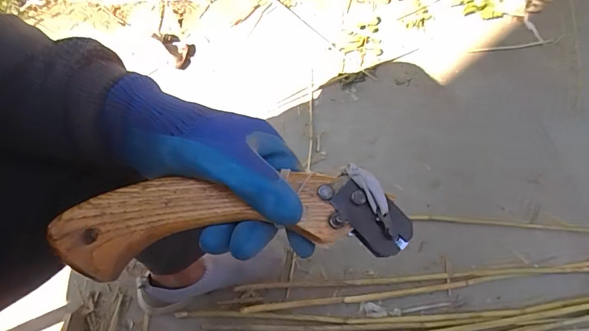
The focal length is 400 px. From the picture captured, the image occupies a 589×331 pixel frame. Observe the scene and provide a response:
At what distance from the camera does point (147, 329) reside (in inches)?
28.15

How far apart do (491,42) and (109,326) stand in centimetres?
107.0

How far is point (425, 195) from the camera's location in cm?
84.5

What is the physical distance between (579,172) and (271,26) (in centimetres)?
80.8

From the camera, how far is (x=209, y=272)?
0.67 m

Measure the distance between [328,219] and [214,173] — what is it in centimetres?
7.8

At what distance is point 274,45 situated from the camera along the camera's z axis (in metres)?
1.07

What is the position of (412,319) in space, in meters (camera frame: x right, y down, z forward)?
(0.208, 0.273, 0.711)

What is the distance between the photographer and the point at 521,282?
2.442ft

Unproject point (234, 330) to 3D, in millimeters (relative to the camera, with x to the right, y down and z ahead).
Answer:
(-105, 290, 707)

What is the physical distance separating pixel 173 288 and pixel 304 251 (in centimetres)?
46.0

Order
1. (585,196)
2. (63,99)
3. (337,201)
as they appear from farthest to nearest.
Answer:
1. (585,196)
2. (63,99)
3. (337,201)

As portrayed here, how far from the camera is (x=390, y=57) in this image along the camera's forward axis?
1.00 meters

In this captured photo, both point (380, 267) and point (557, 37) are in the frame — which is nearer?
point (380, 267)

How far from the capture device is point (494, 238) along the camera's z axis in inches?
30.50

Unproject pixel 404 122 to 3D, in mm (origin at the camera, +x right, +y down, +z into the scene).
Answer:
(254, -100, 932)

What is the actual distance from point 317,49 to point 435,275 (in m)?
0.60

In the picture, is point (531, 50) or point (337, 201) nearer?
point (337, 201)

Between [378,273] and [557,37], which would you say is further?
[557,37]

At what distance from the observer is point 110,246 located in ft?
0.80

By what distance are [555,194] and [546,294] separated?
0.22 m

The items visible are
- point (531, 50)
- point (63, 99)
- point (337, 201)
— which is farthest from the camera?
point (531, 50)

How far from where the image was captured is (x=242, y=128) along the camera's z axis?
0.847ft
